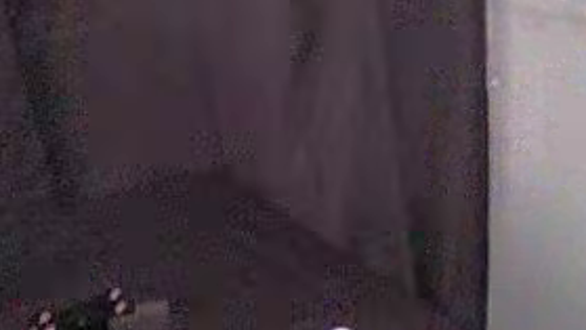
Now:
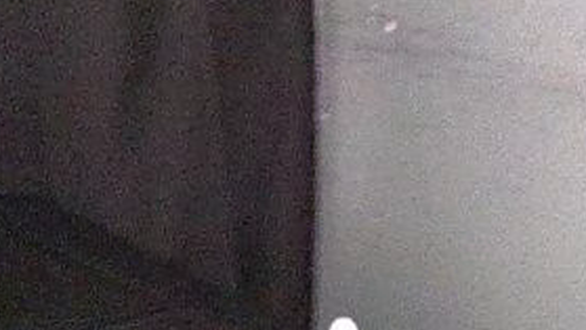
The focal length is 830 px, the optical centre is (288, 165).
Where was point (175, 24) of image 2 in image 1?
[340, 3]
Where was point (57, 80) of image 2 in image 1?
[230, 66]
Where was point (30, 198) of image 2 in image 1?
[211, 177]
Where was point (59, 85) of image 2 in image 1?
[232, 70]
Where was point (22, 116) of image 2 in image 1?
[199, 102]
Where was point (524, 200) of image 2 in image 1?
out of view
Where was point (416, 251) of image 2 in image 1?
out of view
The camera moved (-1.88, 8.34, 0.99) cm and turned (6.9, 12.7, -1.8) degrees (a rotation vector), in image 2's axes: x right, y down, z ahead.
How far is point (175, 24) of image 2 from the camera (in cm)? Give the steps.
Match in image 1: (340, 3)
Lens distortion: small
With the camera's turn undone = (340, 3) rotated by (-6.9, -12.7, 1.8) degrees = (159, 103)
Parallax in y = 103 - 24 = 79 px
Pixels from centre = 103 - 165 = -62 px
Depth = (focal length × move down - pixels from centre × move ahead) / parallax = (830 × 8.34 - (-62) × 0.99) / 79 = (6922.2 - (-61.38)) / 79 = 6983.58 / 79 = 88.4 cm
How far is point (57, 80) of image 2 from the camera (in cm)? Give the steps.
Match in image 1: (230, 66)
Lens distortion: small
With the camera's turn undone = (230, 66) rotated by (-6.9, -12.7, 1.8) degrees = (42, 160)
Parallax in y = 160 - 80 = 80 px
Pixels from centre = 160 - 165 = -5 px
Depth = (focal length × move down - pixels from centre × move ahead) / parallax = (830 × 8.34 - (-5) × 0.99) / 80 = (6922.2 - (-4.95)) / 80 = 6927.15 / 80 = 86.6 cm
